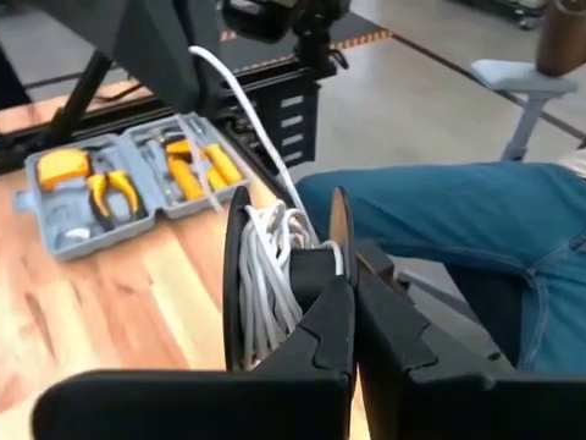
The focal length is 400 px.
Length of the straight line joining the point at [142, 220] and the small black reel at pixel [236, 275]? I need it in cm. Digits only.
40.7
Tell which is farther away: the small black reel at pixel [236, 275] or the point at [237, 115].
point at [237, 115]
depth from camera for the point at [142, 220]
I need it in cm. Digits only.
49.3
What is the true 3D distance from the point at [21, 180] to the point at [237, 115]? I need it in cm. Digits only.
34.3
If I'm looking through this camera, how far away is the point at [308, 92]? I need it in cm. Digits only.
77.9
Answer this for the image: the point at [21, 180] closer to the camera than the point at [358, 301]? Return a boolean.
false
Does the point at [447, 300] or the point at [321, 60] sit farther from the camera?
point at [447, 300]
